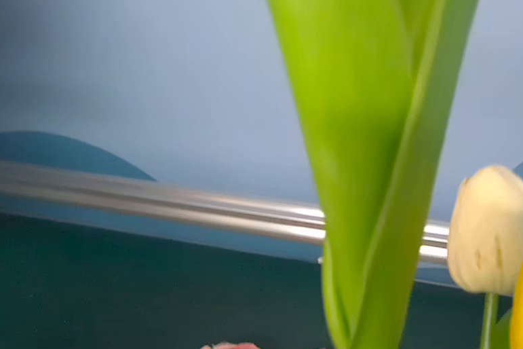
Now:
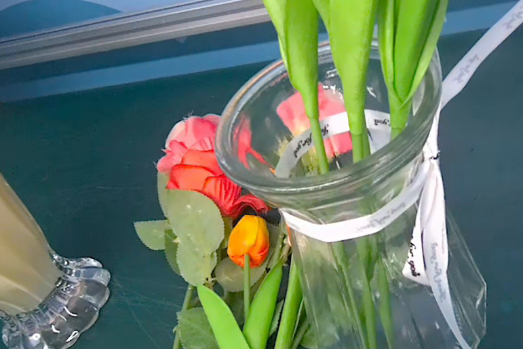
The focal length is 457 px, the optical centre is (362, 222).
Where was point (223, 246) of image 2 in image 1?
out of view
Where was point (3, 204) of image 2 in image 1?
out of view
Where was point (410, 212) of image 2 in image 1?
out of view
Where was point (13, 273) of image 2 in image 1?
out of view
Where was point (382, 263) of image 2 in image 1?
out of view
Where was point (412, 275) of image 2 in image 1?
out of view
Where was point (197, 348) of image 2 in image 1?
out of view
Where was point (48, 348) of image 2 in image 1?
out of view
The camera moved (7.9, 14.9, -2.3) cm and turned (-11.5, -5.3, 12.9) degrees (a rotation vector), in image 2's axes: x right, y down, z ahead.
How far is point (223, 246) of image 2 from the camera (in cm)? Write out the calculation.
Match in image 1: out of view, so can't triangulate
Depth by eye ≈ 38.4 cm
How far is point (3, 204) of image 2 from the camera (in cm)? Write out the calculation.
Match in image 1: out of view, so can't triangulate
Depth by eye ≈ 32.4 cm
